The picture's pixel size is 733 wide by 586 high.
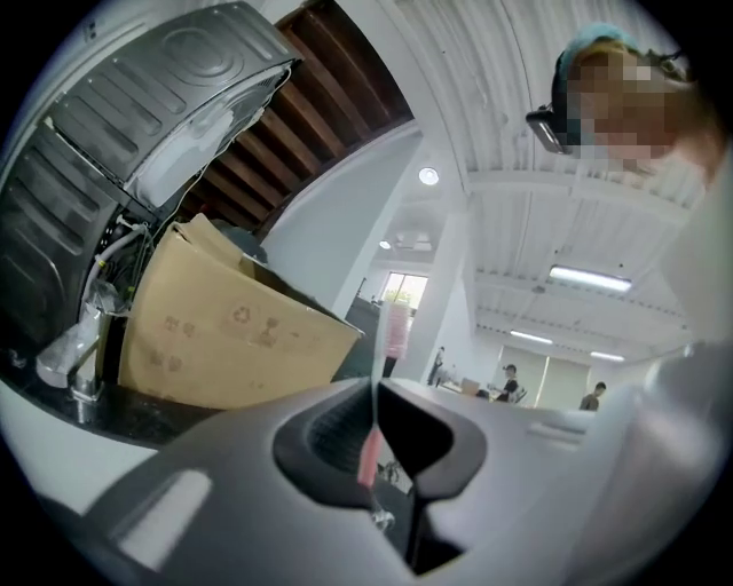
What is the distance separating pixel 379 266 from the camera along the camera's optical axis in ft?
13.771

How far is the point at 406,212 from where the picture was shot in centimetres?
317.5

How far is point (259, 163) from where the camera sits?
128.2cm

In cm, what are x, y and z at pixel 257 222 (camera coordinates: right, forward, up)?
(-141.5, 186.7, 88.8)

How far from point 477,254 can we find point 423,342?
2.113m

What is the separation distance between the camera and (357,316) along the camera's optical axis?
1044 mm

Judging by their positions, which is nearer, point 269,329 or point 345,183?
point 269,329

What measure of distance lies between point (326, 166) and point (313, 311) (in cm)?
168.5

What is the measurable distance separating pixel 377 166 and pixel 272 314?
1.416 m

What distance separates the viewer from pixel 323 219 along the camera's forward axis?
123.1 centimetres

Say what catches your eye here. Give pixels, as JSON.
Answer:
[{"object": "pink plastic toothbrush", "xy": [393, 326]}]

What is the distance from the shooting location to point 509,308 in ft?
11.514

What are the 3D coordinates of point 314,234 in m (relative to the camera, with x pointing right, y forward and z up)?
(-0.400, 1.188, 0.429)

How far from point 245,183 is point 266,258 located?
3.475 feet

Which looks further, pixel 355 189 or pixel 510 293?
pixel 510 293

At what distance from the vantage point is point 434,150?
3.855 ft

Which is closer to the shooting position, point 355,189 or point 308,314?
point 308,314

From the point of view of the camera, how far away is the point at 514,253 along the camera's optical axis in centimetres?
210.7
